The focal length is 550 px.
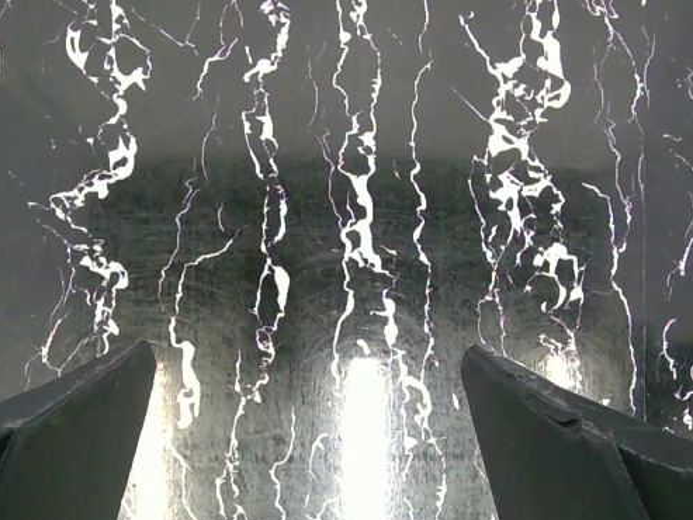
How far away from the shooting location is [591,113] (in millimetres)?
384

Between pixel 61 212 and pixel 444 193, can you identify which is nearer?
pixel 61 212

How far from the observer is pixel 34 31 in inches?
13.08

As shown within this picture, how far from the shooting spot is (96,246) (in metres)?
0.326

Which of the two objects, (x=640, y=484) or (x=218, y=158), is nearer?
(x=640, y=484)

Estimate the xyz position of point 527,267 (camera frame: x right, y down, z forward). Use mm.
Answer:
(118, 5, 367)

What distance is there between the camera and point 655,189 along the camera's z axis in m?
0.386

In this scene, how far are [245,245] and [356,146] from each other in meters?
0.095

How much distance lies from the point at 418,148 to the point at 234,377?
0.188 metres

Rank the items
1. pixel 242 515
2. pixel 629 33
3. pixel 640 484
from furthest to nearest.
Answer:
pixel 629 33
pixel 242 515
pixel 640 484

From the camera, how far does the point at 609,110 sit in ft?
1.267

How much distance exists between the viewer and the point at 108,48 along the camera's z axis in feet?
1.110

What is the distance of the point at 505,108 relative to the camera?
37.5 centimetres

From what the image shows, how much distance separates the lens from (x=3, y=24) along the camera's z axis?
1.082 feet

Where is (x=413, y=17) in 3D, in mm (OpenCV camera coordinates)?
(44, -160, 371)

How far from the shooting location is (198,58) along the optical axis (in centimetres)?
34.7

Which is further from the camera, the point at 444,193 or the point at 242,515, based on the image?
the point at 444,193

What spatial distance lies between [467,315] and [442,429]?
7.5cm

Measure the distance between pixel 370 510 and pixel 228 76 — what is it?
0.288m

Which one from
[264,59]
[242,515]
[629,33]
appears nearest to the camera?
[242,515]

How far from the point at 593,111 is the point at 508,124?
0.062 metres

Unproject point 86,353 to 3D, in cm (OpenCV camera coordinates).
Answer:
(-15.7, 5.6, 31.9)

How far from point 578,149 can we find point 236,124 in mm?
228
